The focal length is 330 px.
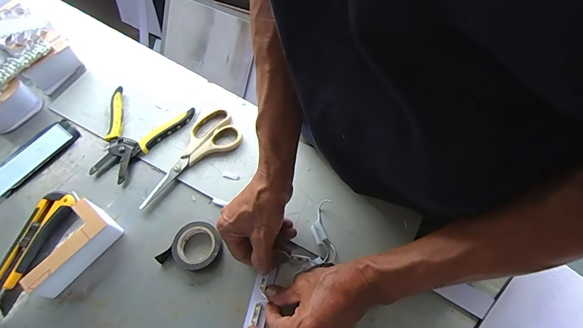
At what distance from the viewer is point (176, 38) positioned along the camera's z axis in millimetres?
1454

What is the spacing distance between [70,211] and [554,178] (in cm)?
56.0

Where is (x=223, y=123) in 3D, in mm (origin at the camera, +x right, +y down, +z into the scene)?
(-106, -64, 516)

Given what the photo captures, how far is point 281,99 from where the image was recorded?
0.362 metres

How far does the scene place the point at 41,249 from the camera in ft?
1.450

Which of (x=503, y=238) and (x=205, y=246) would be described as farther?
(x=205, y=246)

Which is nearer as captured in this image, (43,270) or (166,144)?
(43,270)

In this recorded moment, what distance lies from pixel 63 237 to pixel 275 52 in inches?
15.38

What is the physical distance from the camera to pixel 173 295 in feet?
1.359

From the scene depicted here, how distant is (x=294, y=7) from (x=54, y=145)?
45.2 centimetres

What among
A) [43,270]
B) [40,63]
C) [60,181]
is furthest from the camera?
[40,63]

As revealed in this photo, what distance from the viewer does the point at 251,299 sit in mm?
403

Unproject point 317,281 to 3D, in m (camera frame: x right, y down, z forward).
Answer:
(0.027, 0.124, 0.351)

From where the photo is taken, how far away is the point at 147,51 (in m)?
0.620

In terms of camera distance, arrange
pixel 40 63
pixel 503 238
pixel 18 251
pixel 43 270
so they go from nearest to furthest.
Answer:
1. pixel 503 238
2. pixel 43 270
3. pixel 18 251
4. pixel 40 63

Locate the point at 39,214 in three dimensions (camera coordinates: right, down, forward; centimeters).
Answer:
(-34.2, 6.8, 45.0)

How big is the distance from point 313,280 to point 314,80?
0.209 m

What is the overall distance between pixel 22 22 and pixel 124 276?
1.652 feet

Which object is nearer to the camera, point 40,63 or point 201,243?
point 201,243

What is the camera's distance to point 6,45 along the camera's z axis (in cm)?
56.8

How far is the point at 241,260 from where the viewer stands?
1.309ft

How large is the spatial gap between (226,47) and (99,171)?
38.71 inches

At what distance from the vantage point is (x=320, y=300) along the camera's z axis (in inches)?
13.15
